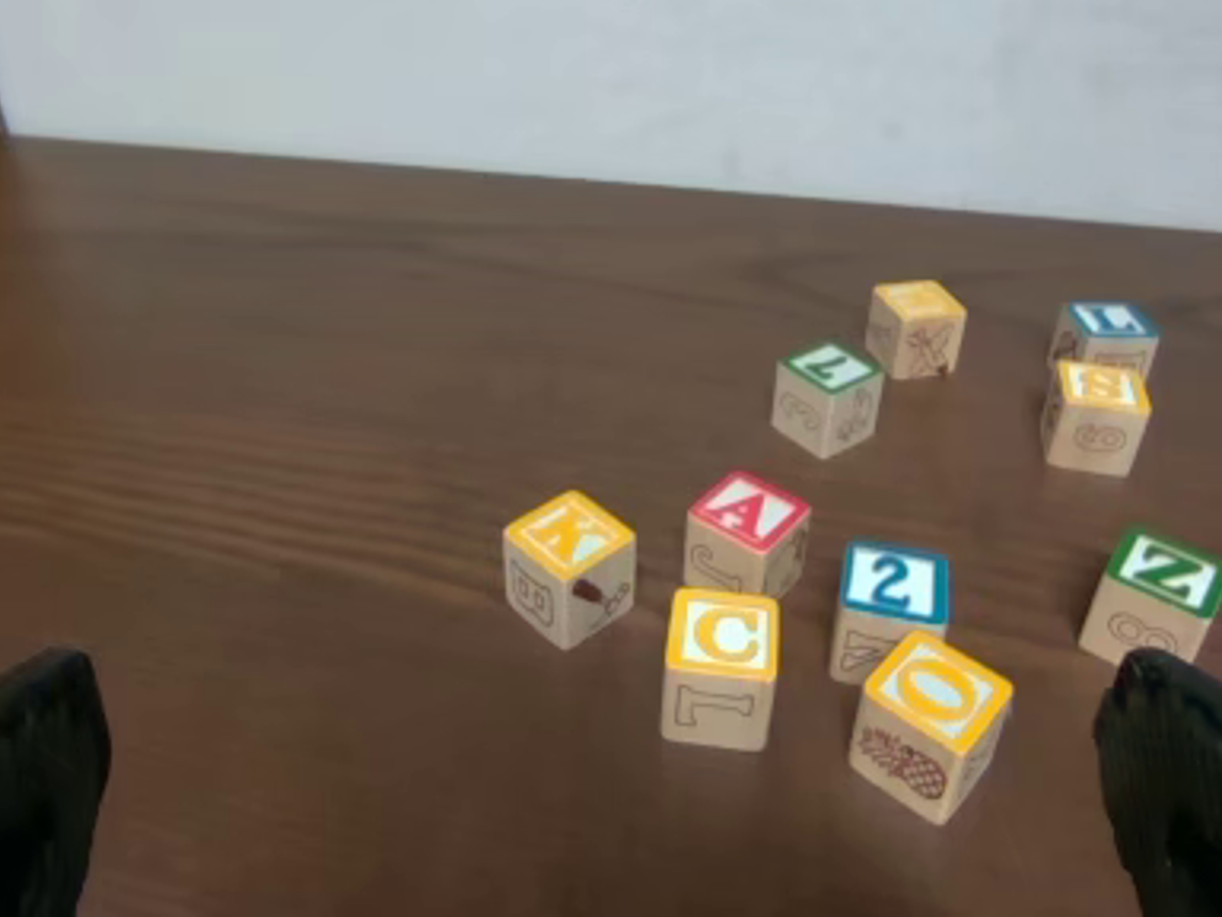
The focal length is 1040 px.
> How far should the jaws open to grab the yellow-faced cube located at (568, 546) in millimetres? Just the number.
45
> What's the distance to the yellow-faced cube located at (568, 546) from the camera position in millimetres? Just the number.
310
